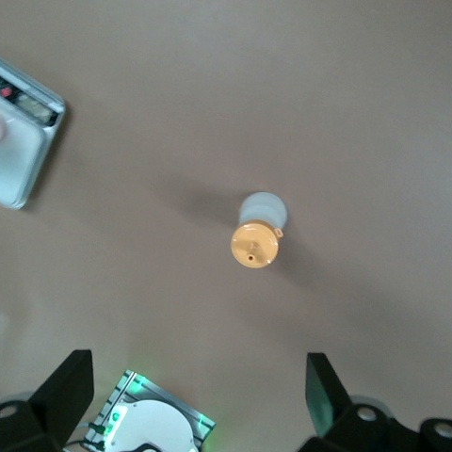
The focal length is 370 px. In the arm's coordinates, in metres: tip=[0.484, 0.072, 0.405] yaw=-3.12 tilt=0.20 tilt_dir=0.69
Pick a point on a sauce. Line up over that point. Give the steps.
Sauce: at (256, 231)
Going straight down, the gripper lands at: (250, 226)
Gap right in the image ≈ 0.007 m
Gap up in the image ≈ -0.005 m
Image right, in the arm's axes = (cos(yaw), sin(yaw)) = (cos(-3.12), sin(-3.12)) = (-1.000, -0.022)
Image up, in the arm's axes = (-sin(yaw), cos(yaw)) = (0.022, -1.000)
Move = gap right · image right + gap up · image up = 0.007 · (-1.000, -0.022) + (-0.005) · (0.022, -1.000) = (-0.007, 0.005) m
New position = tip + move = (0.484, 0.072) + (-0.007, 0.005) = (0.477, 0.077) m
Distance to move = √((-0.007)² + 0.005²) = 0.009 m
Lined up before moving (within 0.02 m)? 0.009 < 0.02, so yes
